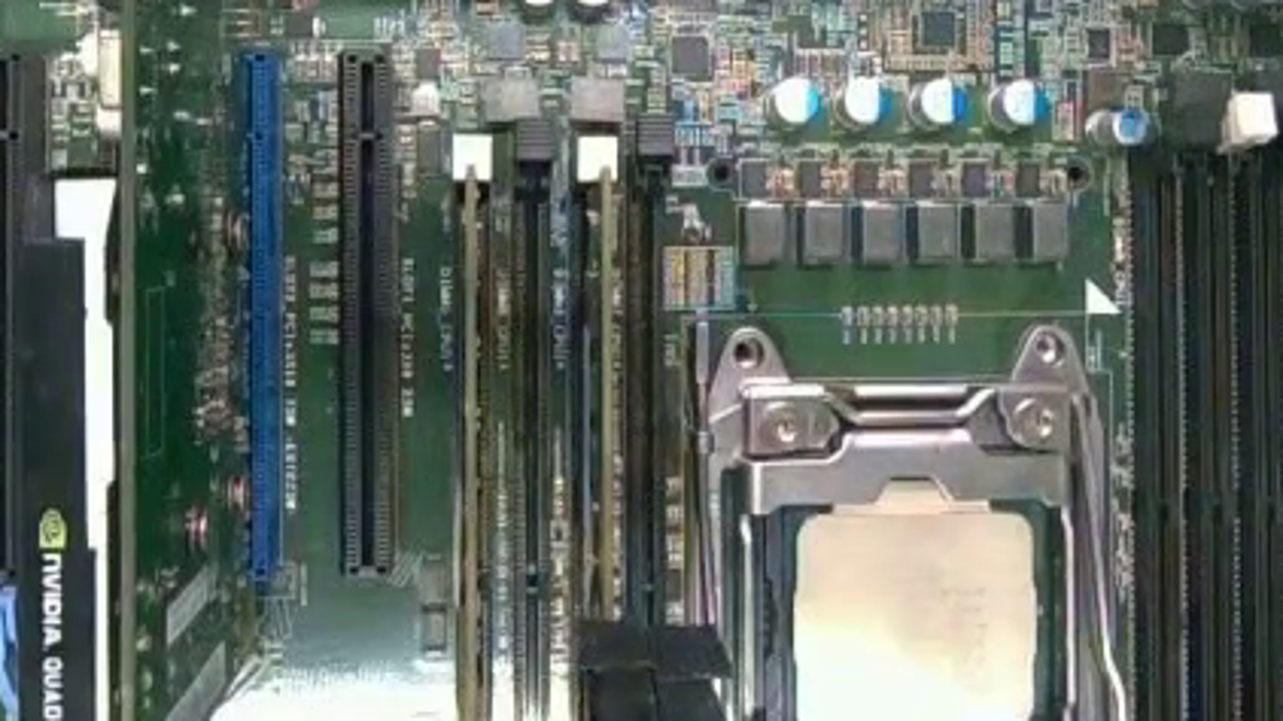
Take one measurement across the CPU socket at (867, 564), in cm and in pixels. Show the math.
Actual size: about 7.1 cm
Endpoints: (719, 571), (1108, 554)
Size in the image = sqrt((1108 - 719)^2 + (571 - 554)^2) = 389 px
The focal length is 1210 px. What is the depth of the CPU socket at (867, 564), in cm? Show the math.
Depth = focal length * actual size / size in the image = 1210 * 7.1 / 389 = 22.1 cm
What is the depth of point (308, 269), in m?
0.214
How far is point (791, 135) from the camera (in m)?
0.219
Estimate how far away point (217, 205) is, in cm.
18.0
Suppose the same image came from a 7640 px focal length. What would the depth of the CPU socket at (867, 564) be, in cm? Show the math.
Depth = focal length * actual size / size in the image = 7640 * 7.1 / 389 = 139.4 cm
